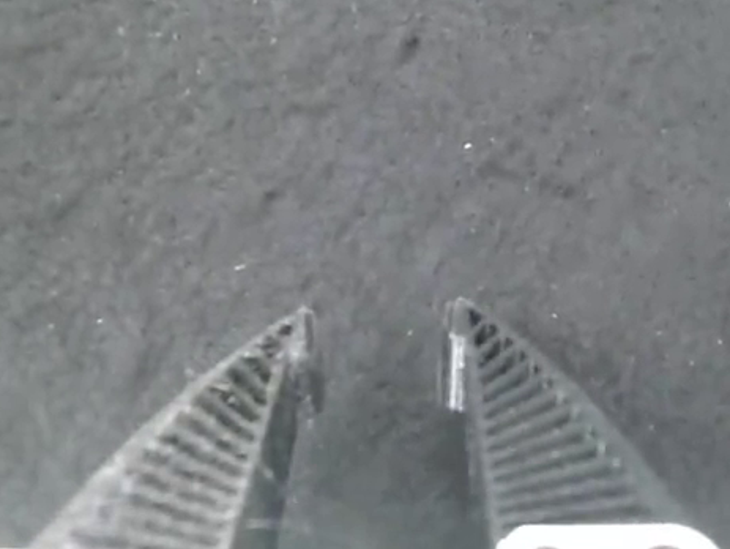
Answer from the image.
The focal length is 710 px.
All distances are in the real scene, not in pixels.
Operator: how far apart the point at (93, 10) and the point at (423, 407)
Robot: ~10.7 cm
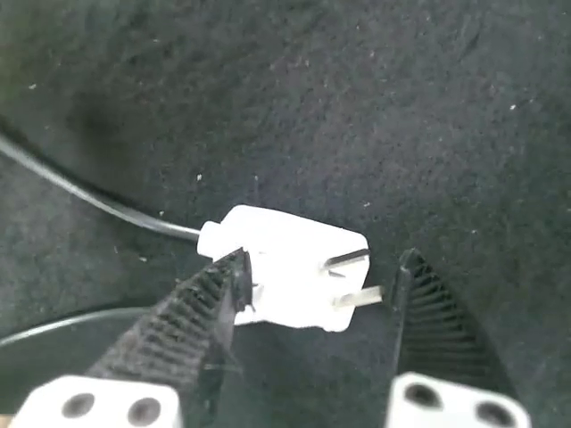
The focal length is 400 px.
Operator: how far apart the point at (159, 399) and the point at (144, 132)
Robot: ~9.5 cm
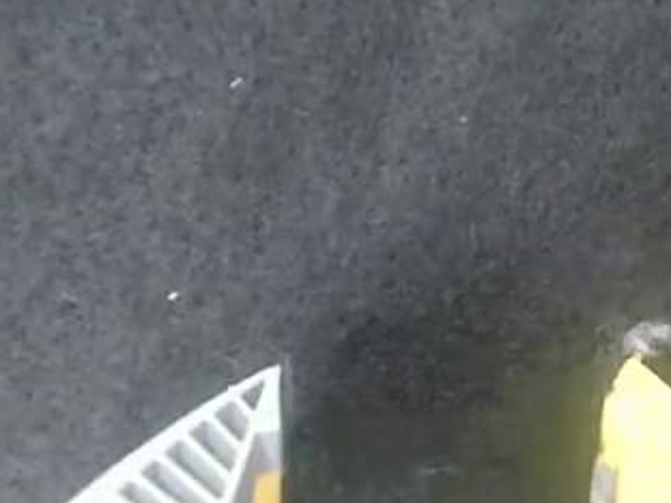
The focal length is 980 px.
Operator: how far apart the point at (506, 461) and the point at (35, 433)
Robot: ~6.9 cm
